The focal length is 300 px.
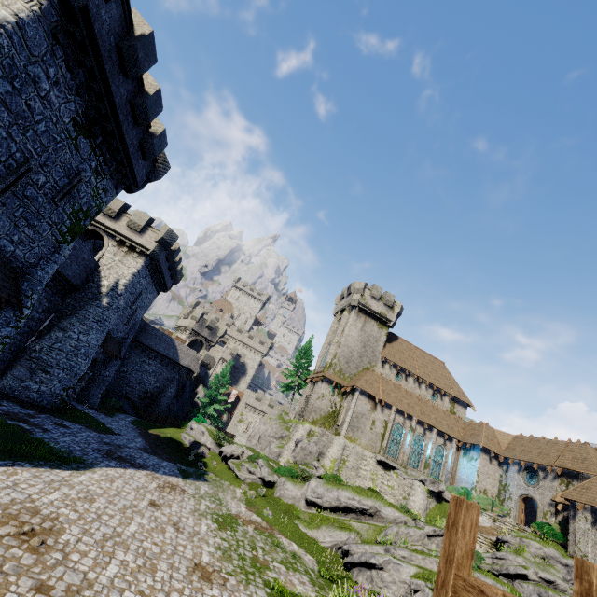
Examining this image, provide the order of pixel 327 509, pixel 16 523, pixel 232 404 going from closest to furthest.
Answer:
pixel 16 523 < pixel 327 509 < pixel 232 404

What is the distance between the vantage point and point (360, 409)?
34.0 meters

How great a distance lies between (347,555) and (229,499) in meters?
7.72

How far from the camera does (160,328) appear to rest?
150ft

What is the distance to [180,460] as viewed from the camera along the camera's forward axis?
25.3m

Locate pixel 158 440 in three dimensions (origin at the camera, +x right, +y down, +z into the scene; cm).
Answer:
(-1343, 1360, 2855)

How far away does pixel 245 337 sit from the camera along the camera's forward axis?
7106cm

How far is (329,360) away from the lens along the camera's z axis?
3900 centimetres

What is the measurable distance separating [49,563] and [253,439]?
3469 centimetres

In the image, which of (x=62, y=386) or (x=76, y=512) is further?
(x=62, y=386)

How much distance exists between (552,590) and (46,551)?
26624 mm

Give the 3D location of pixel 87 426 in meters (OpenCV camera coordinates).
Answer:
(-15.24, 9.25, 21.53)

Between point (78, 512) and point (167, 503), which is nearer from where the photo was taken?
point (78, 512)

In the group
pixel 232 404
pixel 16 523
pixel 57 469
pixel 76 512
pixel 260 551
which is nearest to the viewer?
pixel 16 523

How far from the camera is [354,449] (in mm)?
31922

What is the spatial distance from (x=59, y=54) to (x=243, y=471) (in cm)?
2706

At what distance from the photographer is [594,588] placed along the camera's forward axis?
5.34m

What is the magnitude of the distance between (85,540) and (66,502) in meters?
2.23

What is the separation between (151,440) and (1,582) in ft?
77.8

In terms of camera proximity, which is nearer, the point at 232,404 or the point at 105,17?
the point at 105,17

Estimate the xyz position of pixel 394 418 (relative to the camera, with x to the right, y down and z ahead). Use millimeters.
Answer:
(11191, 14030, 34938)

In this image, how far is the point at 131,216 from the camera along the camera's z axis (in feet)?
89.4

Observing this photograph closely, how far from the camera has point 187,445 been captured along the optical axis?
30.0 meters
